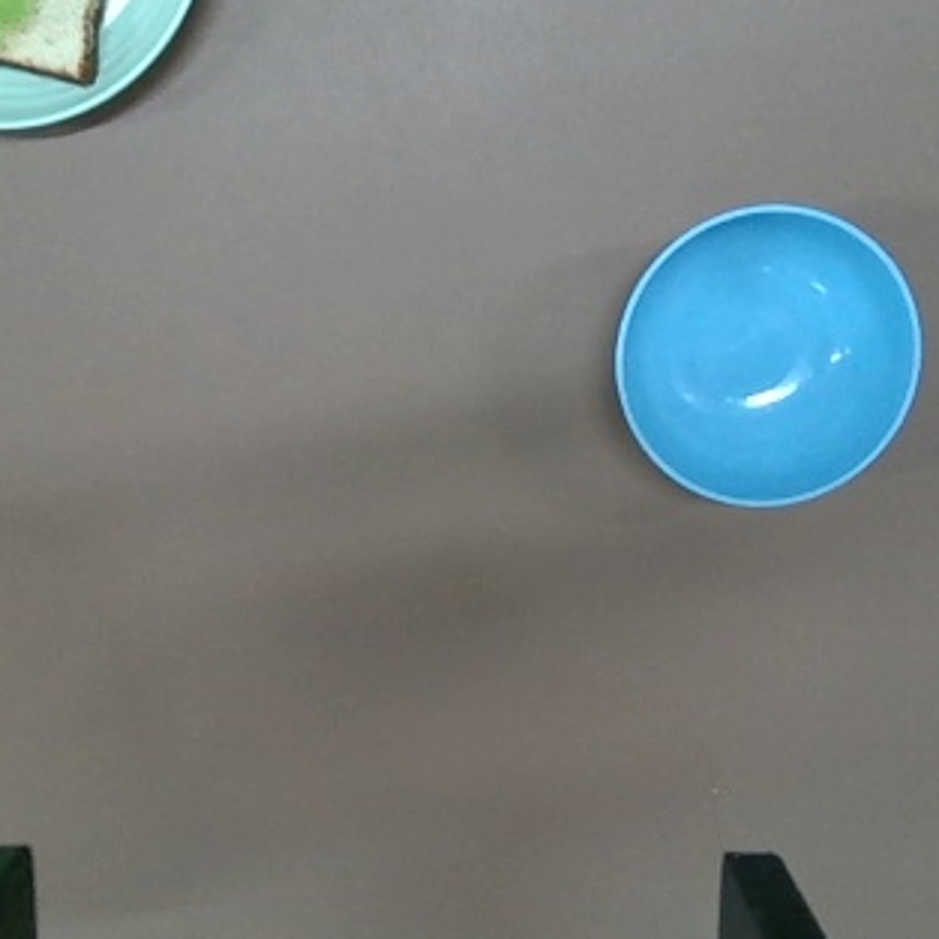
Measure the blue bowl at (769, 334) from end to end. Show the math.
Real size ≈ 13.3 cm
Edges: (616, 355), (919, 355)
Apparent size = 919 - 616 = 303 px
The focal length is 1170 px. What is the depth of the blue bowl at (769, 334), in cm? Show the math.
Depth = focal length × real size / apparent size = 1170 × 13.3 / 303 = 51.4 cm
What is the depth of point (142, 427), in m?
0.575
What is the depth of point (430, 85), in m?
0.534
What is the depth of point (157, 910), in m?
0.641
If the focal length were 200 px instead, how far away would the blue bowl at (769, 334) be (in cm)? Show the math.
Depth = focal length × real size / apparent size = 200 × 13.3 / 303 = 8.8 cm
